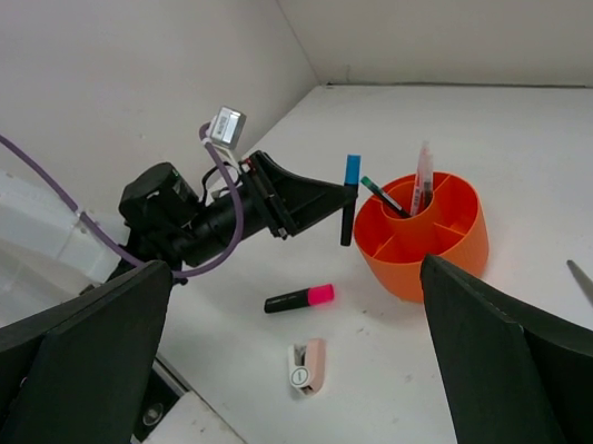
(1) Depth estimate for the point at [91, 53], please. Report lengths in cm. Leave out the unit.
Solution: 80.5
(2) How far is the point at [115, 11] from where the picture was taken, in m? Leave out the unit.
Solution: 0.814
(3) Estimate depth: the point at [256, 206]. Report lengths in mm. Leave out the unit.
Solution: 465
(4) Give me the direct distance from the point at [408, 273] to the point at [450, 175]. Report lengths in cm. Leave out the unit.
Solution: 13.8
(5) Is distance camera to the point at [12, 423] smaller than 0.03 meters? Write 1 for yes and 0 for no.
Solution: 0
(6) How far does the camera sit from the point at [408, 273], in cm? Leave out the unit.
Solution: 47.1
